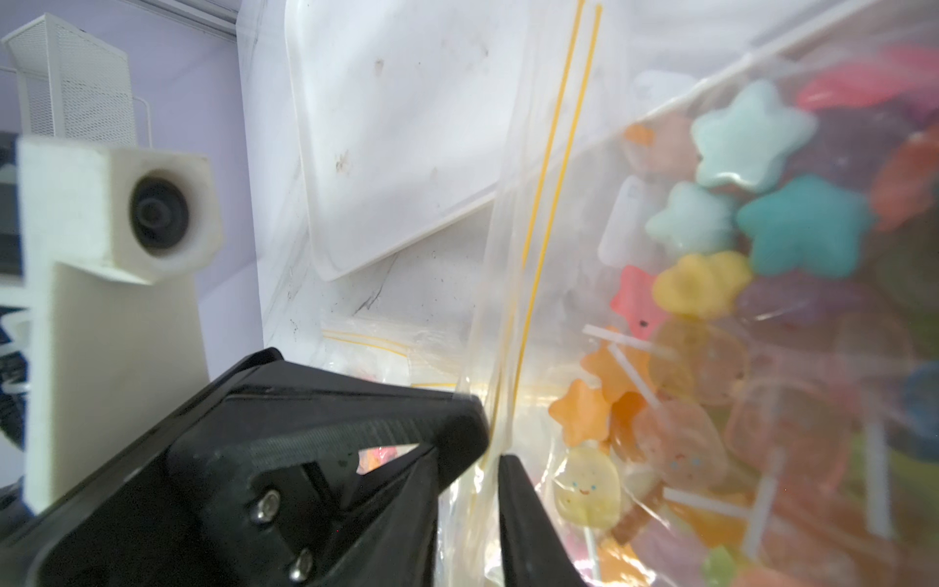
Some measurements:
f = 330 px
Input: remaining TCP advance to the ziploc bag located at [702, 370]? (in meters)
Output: 0.011m
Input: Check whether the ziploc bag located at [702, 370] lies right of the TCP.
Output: yes
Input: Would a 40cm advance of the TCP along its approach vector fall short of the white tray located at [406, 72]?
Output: no
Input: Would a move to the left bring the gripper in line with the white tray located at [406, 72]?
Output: yes
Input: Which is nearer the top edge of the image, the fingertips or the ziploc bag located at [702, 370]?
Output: the ziploc bag located at [702, 370]
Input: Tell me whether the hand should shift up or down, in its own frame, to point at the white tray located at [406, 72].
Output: up
